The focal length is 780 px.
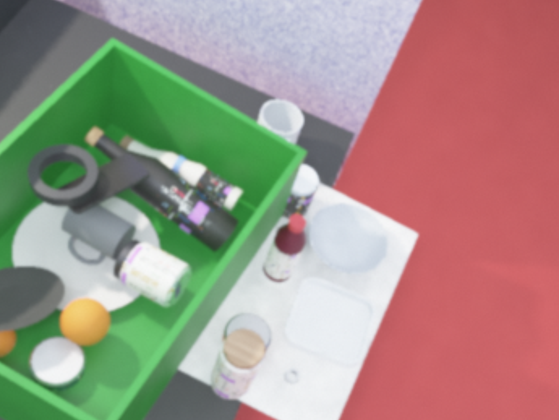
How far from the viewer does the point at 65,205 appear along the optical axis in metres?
1.310

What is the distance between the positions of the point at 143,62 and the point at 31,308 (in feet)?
1.536

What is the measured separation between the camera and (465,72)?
2.834 meters

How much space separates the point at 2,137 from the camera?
5.036ft

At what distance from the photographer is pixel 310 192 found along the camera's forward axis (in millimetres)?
1495

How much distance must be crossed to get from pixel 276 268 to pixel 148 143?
37.8 cm

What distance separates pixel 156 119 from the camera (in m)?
1.517

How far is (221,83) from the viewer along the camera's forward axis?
172.7 centimetres

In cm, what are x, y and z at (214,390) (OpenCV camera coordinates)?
(-11.1, 30.9, 133.0)

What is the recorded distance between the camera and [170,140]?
5.059ft

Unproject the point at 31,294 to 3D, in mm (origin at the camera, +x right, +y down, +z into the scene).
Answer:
(-410, 141, 1323)

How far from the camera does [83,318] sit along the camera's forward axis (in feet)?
4.136
